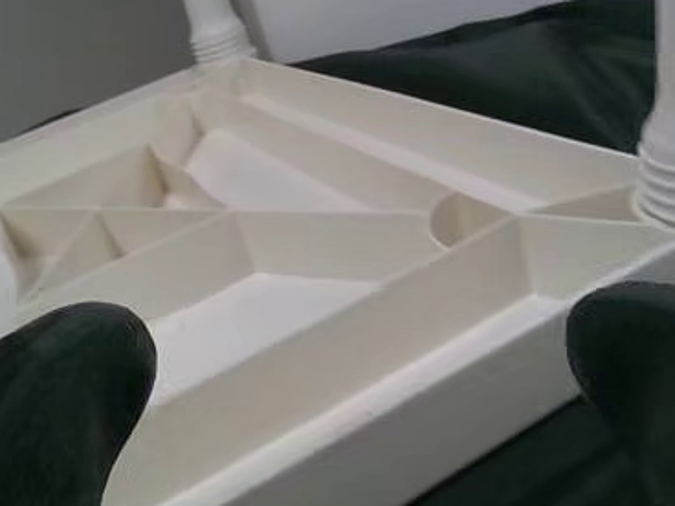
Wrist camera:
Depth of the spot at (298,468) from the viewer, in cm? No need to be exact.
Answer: About 19 cm
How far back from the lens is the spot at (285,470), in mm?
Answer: About 187 mm
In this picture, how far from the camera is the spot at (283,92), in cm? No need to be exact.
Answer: About 53 cm
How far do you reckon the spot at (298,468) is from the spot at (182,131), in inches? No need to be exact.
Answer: About 16 in
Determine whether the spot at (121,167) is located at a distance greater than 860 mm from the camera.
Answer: No
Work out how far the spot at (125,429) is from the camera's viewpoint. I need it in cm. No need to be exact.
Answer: About 9 cm
